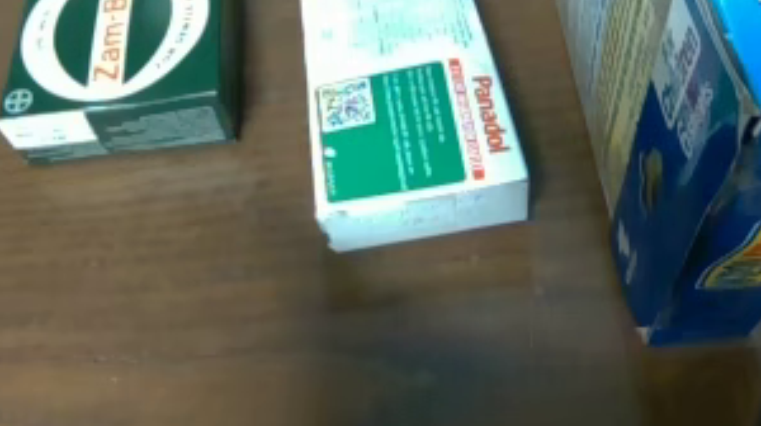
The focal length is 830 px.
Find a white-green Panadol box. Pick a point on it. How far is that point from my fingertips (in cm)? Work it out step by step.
Where the fingertips would meet: pixel (348, 412), depth ≈ 9.5 cm
White-green Panadol box: pixel (417, 148), depth ≈ 20.1 cm
Forward = object depth - fingertip depth = 20.1 - 9.5 = 10.6 cm
Right of the fingertips ≈ 1.7 cm
Down from the fingertips ≈ -2.6 cm
Total distance = √(forward² + right² + down²) = √(10.6² + 1.7² + (-2.6)²) = 11.0 cm
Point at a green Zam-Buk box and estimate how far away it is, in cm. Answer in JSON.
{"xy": [123, 72], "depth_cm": 22.7}
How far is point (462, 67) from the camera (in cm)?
21.0
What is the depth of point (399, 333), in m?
0.20
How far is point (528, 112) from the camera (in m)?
0.23
